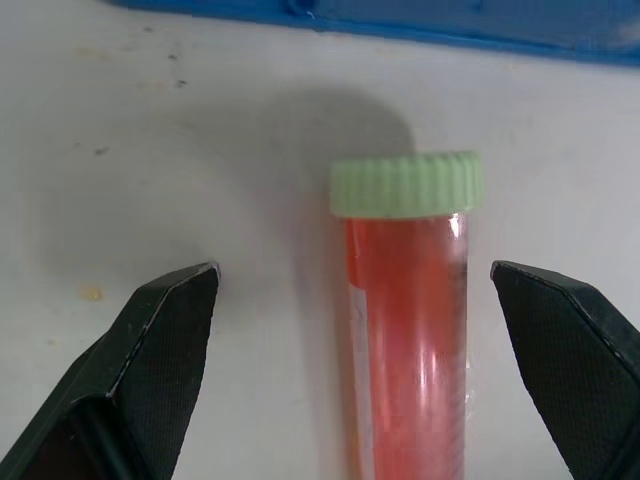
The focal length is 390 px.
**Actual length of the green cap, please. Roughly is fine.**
Around 4 centimetres

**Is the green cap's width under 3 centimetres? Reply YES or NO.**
YES

